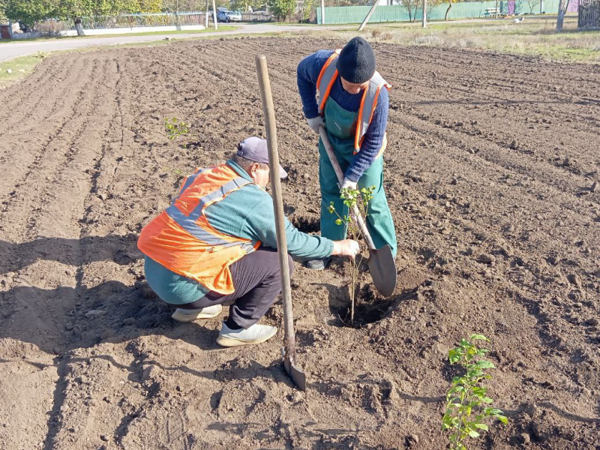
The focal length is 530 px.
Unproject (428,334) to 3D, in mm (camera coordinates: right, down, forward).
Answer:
(846, 717, 3490)

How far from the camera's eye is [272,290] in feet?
11.1

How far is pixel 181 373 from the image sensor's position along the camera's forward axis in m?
3.18

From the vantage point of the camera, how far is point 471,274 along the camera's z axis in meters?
4.16

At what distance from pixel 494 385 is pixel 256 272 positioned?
5.02 feet

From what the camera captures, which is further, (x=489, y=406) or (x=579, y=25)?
(x=579, y=25)

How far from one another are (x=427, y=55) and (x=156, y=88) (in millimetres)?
8719

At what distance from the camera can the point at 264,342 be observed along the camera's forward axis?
3.47m

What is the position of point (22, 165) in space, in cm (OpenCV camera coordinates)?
(-372, -80, 712)

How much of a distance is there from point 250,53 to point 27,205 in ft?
49.4

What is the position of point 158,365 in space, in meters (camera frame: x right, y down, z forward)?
(-0.86, 0.86, 3.23)

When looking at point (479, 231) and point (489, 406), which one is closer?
point (489, 406)

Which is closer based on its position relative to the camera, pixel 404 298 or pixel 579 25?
pixel 404 298

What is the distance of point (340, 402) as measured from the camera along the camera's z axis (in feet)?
9.61

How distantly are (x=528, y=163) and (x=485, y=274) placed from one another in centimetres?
275

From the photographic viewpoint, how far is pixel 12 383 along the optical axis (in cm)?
315

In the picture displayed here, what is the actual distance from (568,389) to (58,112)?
10244 millimetres

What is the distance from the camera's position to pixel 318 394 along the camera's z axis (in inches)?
118

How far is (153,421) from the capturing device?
284 cm

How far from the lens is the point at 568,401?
2.88 meters

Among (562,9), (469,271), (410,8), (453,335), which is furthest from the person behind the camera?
(410,8)

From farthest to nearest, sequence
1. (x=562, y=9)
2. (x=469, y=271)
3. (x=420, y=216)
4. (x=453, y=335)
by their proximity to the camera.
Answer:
1. (x=562, y=9)
2. (x=420, y=216)
3. (x=469, y=271)
4. (x=453, y=335)

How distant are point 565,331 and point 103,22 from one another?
4829 cm
